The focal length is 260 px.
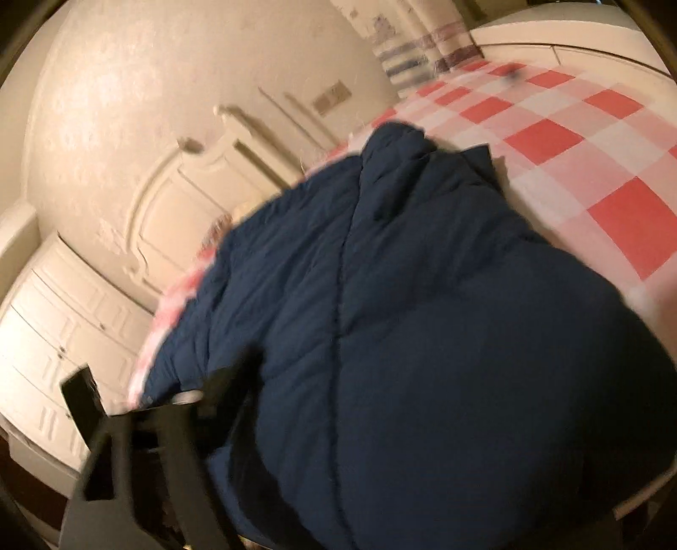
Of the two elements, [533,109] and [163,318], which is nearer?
[533,109]

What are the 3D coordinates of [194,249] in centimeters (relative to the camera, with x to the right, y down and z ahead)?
(-92.5, -18.6, 147.2)

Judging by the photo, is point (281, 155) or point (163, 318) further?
point (281, 155)

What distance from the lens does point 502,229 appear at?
0.108 m

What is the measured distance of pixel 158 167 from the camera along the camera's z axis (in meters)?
1.053

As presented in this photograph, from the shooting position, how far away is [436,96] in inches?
13.09

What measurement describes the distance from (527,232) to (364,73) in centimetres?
116.5

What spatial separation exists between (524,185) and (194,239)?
5.407 ft

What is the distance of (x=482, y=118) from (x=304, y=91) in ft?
3.363

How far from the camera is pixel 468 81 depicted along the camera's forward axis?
292 mm

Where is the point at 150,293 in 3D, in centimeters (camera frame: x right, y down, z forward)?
(-157.1, 12.3, 174.3)

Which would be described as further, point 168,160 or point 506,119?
point 168,160

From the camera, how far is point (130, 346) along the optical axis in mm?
1668

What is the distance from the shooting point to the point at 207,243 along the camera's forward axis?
3.522ft

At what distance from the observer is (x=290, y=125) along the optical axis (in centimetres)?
104.3

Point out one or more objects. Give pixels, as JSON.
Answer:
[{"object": "jacket", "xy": [423, 339]}]

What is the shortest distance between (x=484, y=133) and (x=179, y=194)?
147.6cm

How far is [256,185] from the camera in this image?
1.207 meters
